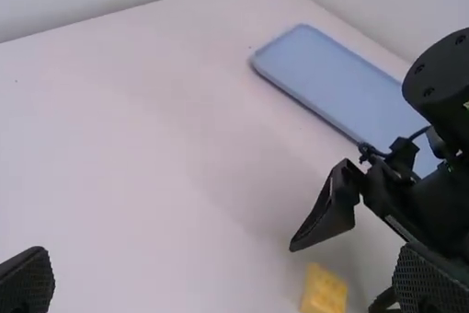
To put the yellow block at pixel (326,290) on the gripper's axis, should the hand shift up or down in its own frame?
Down
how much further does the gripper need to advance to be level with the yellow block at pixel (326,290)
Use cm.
Roughly 14.4cm
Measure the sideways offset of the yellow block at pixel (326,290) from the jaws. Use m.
0.087m to the right
